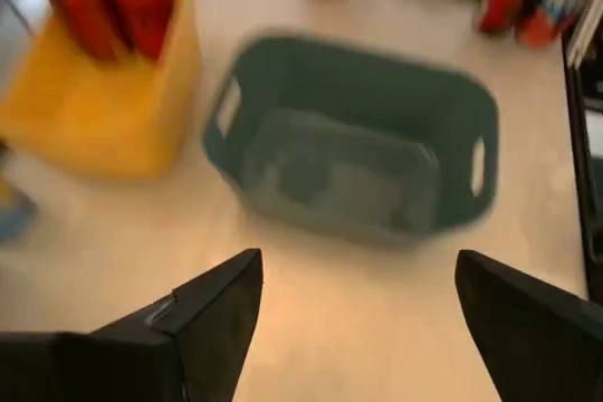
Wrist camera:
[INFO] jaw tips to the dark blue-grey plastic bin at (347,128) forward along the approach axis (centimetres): 38.6
